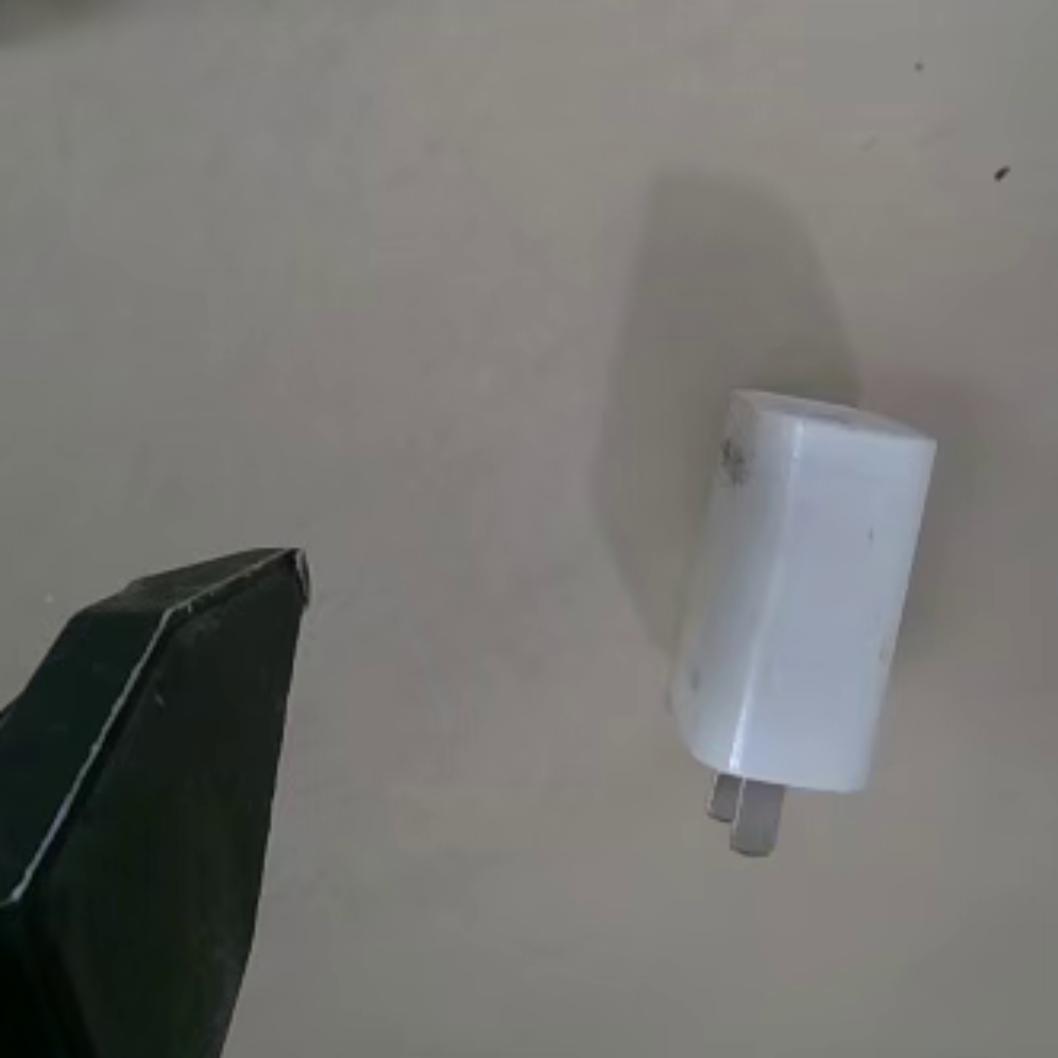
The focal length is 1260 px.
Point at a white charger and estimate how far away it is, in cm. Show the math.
Pixel: (817, 495)
Edges: (690, 609), (893, 650)
Apparent span = sqrt((893 - 690)**2 + (650 - 609)**2) = 207 px
Physical span ~ 2.8 cm
Distance = focal length * physical span / apparent span = 1260 * 2.8 / 207 = 17.0 cm
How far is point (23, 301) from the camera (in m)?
0.18
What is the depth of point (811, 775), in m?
0.17
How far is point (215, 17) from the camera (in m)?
0.17
